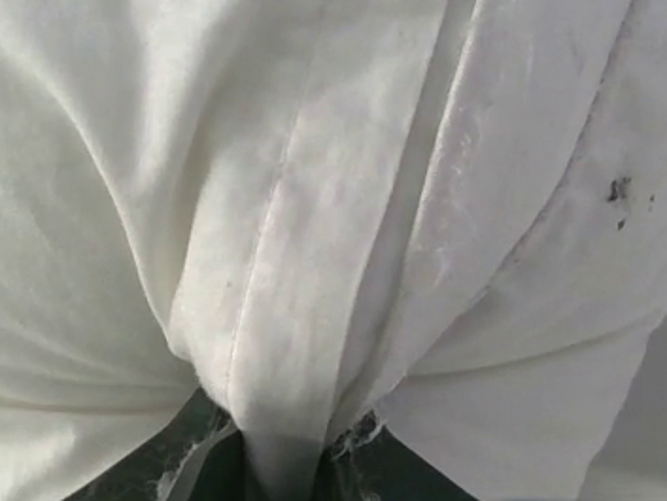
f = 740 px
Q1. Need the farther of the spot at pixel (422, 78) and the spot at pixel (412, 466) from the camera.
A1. The spot at pixel (422, 78).

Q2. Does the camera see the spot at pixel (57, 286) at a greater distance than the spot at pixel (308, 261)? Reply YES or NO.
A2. YES.

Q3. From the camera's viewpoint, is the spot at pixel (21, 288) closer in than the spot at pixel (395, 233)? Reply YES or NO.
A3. NO.

